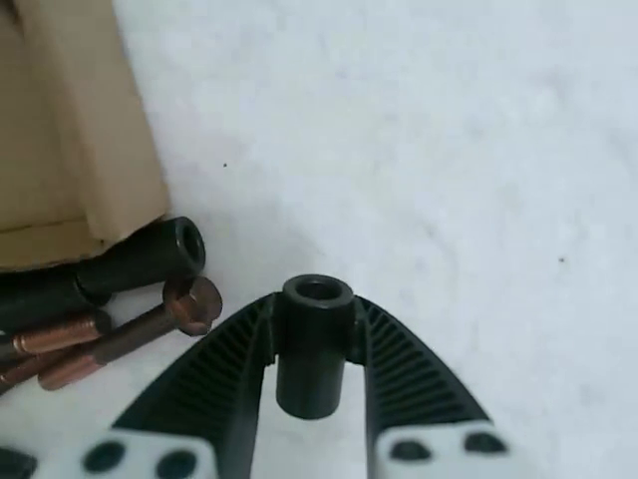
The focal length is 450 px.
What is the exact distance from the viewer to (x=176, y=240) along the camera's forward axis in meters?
0.129

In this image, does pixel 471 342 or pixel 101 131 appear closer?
pixel 101 131

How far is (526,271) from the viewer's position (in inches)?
5.48

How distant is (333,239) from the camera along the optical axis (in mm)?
140

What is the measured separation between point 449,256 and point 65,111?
0.361 ft

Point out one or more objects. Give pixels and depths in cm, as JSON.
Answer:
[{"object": "copper bolt", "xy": [190, 302], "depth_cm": 13.6}, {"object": "long dark sleeve", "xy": [141, 259], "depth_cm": 13.0}, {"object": "black sleeve", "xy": [311, 349], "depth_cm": 11.7}, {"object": "box wall", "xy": [91, 131], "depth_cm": 10.8}]

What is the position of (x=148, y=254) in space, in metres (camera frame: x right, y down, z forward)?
(-0.051, 0.004, 0.129)

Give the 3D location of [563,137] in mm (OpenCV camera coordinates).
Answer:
(66, -29, 125)

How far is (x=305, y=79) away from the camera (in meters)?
0.125

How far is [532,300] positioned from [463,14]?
0.285ft

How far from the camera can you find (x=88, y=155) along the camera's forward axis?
0.106 meters

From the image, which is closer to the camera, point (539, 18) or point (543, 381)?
point (539, 18)

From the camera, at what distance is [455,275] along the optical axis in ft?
0.463

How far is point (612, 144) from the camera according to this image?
0.410 ft

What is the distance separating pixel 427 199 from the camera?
13.4 cm

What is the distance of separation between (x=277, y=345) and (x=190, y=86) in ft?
0.251

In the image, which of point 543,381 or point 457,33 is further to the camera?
point 543,381

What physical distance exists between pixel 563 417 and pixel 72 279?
16.7cm
